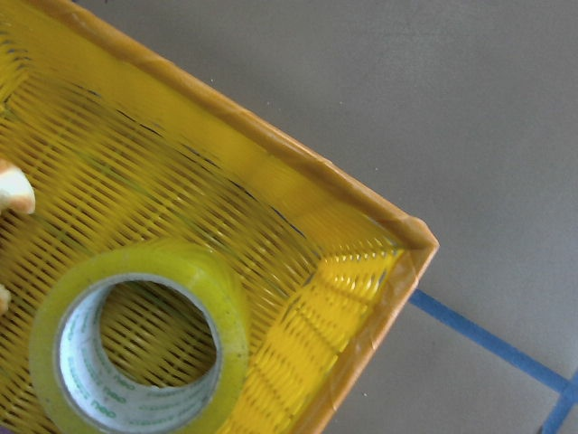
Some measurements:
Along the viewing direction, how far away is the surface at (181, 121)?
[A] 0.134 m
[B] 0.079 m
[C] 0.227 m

C

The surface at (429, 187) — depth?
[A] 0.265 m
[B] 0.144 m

A

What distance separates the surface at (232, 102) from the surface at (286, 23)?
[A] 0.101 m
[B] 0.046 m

A

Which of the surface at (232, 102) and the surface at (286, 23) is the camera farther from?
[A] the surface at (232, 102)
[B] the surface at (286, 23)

B

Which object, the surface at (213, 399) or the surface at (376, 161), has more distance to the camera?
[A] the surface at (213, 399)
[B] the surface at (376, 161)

B

